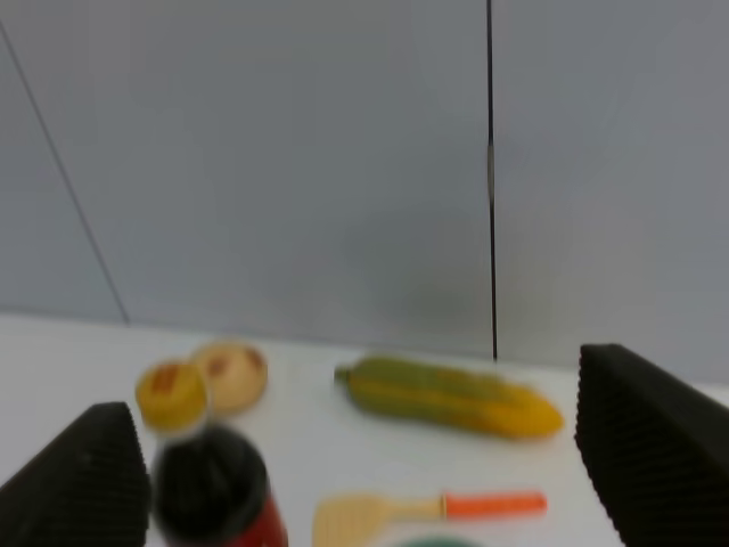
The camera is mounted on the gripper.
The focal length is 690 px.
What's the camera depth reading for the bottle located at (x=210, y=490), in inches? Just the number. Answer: 12.9
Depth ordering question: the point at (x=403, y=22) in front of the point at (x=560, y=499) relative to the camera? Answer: Yep
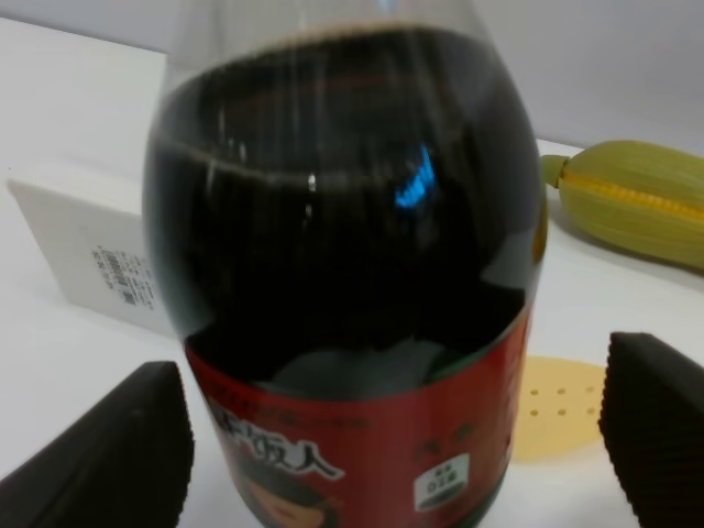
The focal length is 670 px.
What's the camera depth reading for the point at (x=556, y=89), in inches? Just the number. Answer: 14.8
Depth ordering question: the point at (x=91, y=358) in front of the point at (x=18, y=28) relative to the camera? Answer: Yep
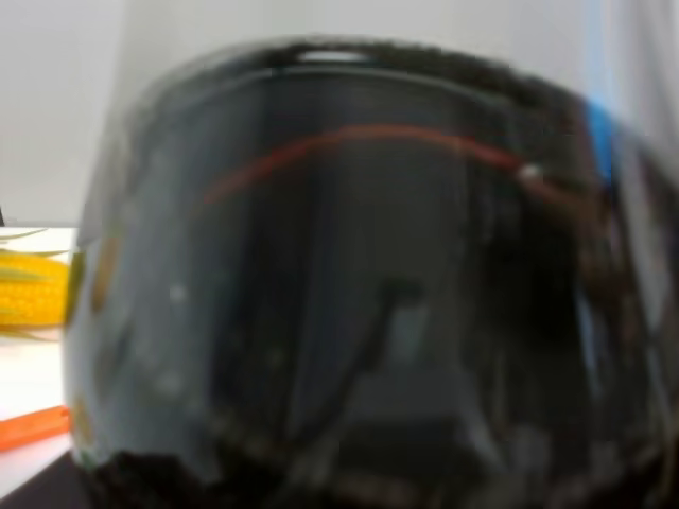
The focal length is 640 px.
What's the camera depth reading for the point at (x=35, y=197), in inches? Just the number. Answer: 15.6
